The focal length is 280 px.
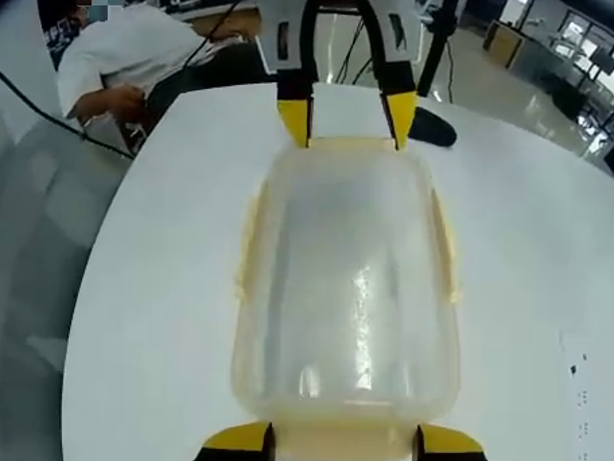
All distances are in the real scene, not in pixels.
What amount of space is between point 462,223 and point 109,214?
1.460 ft

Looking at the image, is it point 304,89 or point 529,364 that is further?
point 529,364

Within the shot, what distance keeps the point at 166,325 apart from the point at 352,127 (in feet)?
1.15

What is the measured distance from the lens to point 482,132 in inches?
16.92

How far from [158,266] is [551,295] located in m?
0.46

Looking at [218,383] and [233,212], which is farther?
[233,212]

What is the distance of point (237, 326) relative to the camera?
23.1 centimetres

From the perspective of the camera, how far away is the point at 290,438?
0.10 metres

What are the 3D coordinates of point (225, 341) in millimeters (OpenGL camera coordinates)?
(-73, -93, -226)

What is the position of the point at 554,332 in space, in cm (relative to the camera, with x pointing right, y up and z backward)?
(28.9, -10.4, -22.2)

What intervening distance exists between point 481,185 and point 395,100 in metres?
0.26

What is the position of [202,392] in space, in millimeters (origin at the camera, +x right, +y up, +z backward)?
(-93, -131, -200)

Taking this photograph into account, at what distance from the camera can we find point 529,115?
214.1 centimetres

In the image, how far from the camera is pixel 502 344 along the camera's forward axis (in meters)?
0.22

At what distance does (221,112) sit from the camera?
0.43 m

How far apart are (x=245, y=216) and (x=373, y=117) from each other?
0.26 meters

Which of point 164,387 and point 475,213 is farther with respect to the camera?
point 475,213

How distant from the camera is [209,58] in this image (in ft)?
2.55

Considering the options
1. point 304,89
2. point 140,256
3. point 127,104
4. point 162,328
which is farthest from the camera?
point 127,104

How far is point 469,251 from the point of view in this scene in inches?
11.04

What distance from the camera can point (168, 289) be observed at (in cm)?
25.4

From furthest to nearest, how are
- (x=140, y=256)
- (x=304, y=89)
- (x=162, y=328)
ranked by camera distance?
(x=140, y=256), (x=162, y=328), (x=304, y=89)

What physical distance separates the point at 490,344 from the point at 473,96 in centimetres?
268.4
